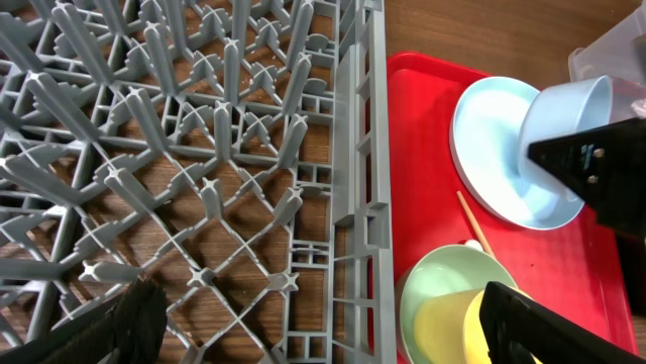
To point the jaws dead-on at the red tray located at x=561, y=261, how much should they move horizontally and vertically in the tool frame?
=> right 264 millimetres, then down 163 millimetres
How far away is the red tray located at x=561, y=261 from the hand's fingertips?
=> roughly 377 millimetres
